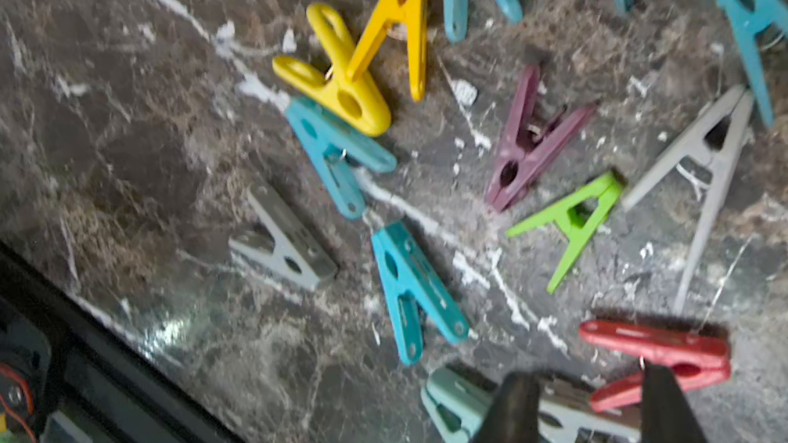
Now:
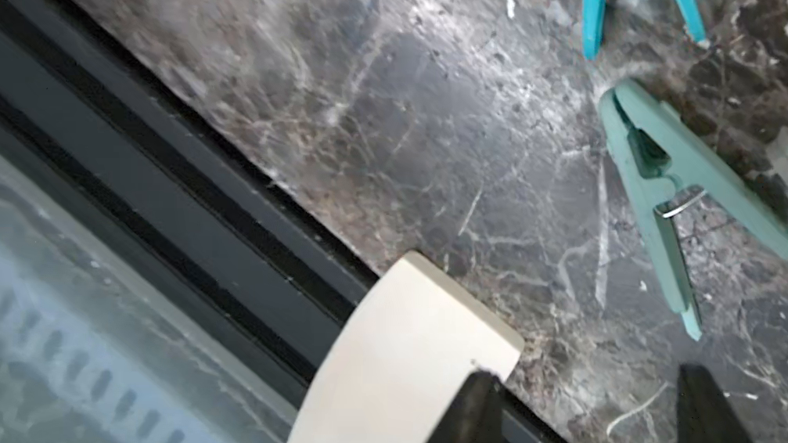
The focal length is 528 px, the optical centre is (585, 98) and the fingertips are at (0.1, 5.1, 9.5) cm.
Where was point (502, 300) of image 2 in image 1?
out of view
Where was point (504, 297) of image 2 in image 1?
out of view
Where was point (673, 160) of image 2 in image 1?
[463, 419]
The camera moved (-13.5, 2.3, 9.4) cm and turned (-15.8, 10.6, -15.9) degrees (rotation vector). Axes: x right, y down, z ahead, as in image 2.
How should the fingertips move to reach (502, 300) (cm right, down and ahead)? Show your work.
Same point in image 1: out of view, so can't triangulate
Estimated depth ≈ 16.2 cm
Right of the camera ≈ -2.5 cm
Down from the camera ≈ 5.8 cm
From the fingertips = (right, down, depth) - fingertips = (-2.5, 5.8, 16.2) - (0.1, 5.1, 9.5) = (-2.6, 0.7, 6.7) cm
If I closed now, would that point be between the fingertips? no
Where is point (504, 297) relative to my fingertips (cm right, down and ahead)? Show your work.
Same point in image 1: out of view, so can't triangulate
Estimated depth ≈ 16.2 cm
Right of the camera ≈ -2.5 cm
Down from the camera ≈ 5.7 cm
From the fingertips = (right, down, depth) - fingertips = (-2.5, 5.7, 16.2) - (0.1, 5.1, 9.5) = (-2.6, 0.6, 6.7) cm
If I closed now, would that point be between the fingertips? no
